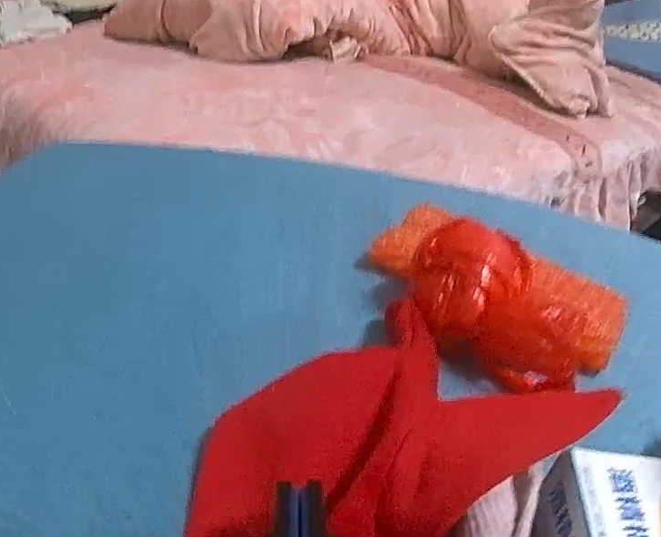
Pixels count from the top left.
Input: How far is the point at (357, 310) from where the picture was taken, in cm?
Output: 25.9 cm.
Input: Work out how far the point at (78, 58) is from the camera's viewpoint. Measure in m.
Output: 0.903 m.
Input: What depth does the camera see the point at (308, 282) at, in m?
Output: 0.273 m.
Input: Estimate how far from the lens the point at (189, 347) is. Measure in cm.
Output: 22.3 cm.
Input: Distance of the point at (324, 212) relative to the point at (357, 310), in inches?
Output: 3.8 in.
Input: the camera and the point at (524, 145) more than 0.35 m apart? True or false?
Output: True.
